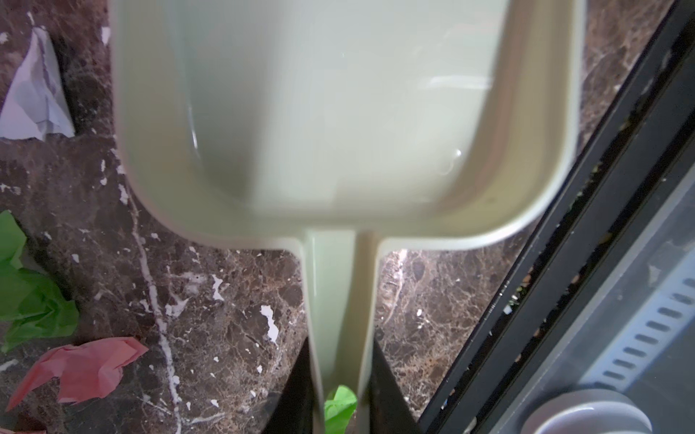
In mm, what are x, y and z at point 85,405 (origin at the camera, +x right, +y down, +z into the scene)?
(-217, 157, 208)

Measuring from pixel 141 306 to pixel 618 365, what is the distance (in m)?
0.34

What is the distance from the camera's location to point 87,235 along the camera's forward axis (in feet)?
0.52

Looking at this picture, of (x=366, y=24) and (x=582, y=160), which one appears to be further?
(x=582, y=160)

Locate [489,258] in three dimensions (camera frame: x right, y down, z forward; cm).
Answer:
(9.5, 2.9, 15.6)

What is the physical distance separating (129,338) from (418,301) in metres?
0.21

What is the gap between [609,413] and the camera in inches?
6.54

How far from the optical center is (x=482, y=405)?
194mm

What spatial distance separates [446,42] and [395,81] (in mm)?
18

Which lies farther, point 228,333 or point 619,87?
point 228,333

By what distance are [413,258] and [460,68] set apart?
0.11 meters

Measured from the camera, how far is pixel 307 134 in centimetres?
8.3

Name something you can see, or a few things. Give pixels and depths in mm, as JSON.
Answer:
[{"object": "pale green dustpan", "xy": [338, 113], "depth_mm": 82}]

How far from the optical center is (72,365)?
7.14 inches

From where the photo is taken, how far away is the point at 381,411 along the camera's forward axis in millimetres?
63

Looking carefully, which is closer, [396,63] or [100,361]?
[396,63]

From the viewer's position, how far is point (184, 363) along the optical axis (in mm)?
190

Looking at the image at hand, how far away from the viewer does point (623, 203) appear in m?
0.14
